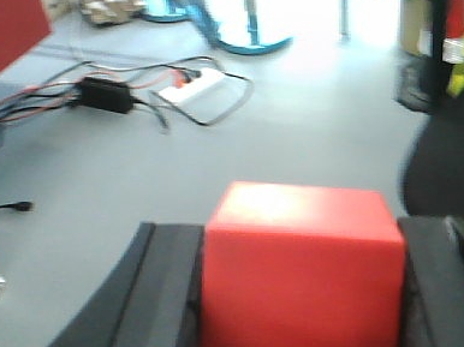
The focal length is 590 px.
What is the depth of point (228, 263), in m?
0.092
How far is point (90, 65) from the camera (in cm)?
228.8
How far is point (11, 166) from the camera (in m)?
1.757
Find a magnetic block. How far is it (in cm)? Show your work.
Position in the image: (302, 273)
Opposite edges: (202, 293), (399, 297)
Size in pixels = √((399 − 202)² + (297 − 293)²) = 197 px
True size ≈ 3.1 cm
Depth = focal length × true size / size in pixels = 590 × 3.1 / 197 = 9.3 cm
